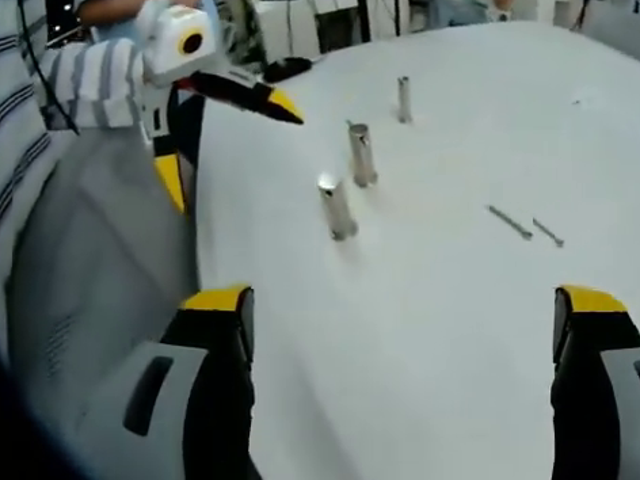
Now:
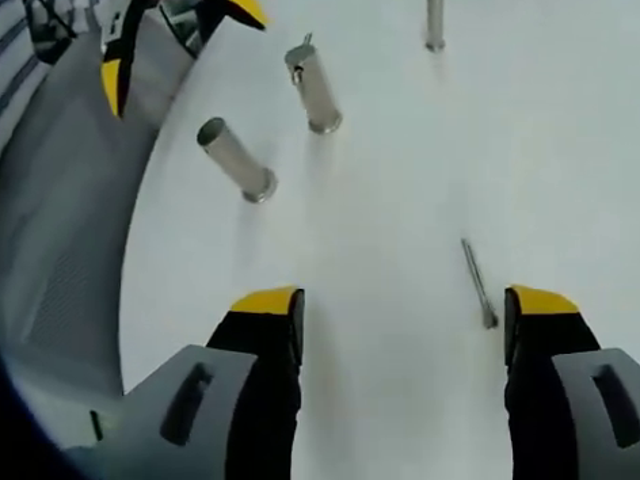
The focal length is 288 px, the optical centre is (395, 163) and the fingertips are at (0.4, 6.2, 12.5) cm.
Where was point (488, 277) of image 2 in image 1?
[517, 220]
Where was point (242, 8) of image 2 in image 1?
[282, 107]
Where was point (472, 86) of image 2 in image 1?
[443, 135]
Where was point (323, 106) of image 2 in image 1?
[370, 165]
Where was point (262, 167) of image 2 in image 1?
[345, 213]
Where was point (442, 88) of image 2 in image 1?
[428, 141]
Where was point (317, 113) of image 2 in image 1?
[367, 173]
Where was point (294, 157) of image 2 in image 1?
[359, 205]
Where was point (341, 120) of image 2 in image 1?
[377, 176]
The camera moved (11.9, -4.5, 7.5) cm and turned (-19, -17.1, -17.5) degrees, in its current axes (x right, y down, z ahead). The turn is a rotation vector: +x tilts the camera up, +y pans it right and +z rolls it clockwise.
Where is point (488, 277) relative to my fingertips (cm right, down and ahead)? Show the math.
In image 1: (517, 220)
Lens distortion: noticeable, but triangulation still works here
Corrected for the turn = (517, 220) rotated by (19, 17.1, 17.5) degrees = (616, 180)
Shift in x = 616 - 488 = 128 px
Pixels from centre = 616 - 395 = 221 px
Depth = (focal length · move right - pixels from centre · move ahead) / shift = (288 · 11.9 - 221 · 7.5) / 128 = (3427.2 - 1657.5) / 128 = 1769.7 / 128 = 13.8 cm
Right of the camera ≈ 4.9 cm
Down from the camera ≈ 6.0 cm
From the fingertips = (right, down, depth) - fingertips = (4.9, 6.0, 13.8) - (0.4, 6.2, 12.5) = (4.5, -0.2, 1.3) cm
Between the fingers? maybe
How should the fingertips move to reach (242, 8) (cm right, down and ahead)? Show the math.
In image 1: (282, 107)
Lens distortion: too large to triangulate
Depth ≈ 18.8 cm
Right of the camera ≈ -12.8 cm
Down from the camera ≈ -12.8 cm
From the fingertips = (right, down, depth) - fingertips = (-12.8, -12.8, 18.8) - (0.4, 6.2, 12.5) = (-13.2, -19.0, 6.3) cm
Between the fingers? no
